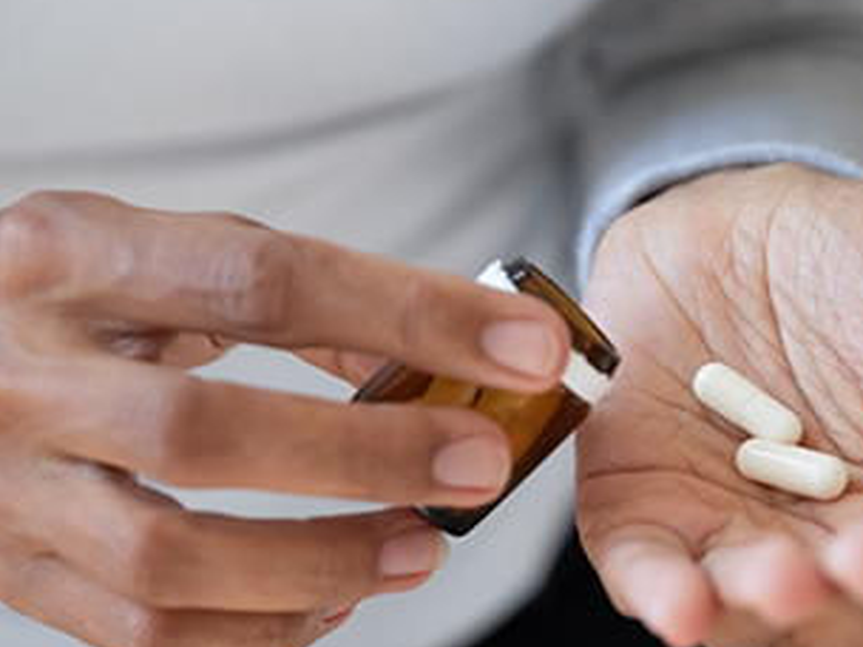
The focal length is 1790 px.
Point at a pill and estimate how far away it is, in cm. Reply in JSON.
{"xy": [745, 404], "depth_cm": 30.3}
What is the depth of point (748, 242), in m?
0.323
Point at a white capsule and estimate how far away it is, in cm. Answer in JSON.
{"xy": [793, 469], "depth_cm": 28.8}
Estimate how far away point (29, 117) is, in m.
0.320
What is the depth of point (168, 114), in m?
0.328
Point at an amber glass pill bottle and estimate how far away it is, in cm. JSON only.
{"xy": [509, 407], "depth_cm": 26.8}
